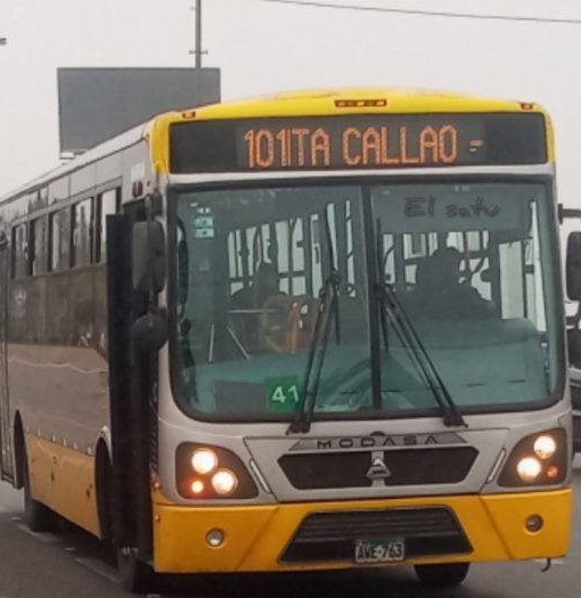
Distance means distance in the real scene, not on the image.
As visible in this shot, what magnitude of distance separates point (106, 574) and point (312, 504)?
3.31 m

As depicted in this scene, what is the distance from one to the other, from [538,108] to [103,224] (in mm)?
3097

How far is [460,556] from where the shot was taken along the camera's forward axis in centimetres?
1155

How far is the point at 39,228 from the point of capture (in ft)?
53.8

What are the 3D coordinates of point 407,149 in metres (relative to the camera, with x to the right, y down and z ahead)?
(0.67, -0.85, 11.95)

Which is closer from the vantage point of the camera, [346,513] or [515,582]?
[346,513]

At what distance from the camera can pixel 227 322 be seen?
11.6m

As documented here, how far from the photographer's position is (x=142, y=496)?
39.3 ft

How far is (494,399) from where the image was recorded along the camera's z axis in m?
11.6

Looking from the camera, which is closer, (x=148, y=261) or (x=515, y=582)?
(x=148, y=261)

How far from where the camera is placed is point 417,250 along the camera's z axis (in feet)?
38.5

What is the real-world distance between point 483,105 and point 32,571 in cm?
487

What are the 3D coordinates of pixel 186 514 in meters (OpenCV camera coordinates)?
(-0.57, 1.18, 11.42)

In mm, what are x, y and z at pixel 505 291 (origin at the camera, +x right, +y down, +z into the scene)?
(1213, -45, 11800)

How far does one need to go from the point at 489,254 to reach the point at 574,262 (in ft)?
1.86

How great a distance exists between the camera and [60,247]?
15.3 m

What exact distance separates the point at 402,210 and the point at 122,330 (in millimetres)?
1975

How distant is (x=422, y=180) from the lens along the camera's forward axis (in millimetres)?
11865

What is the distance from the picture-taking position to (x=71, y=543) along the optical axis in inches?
655

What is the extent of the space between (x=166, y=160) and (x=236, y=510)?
6.67ft
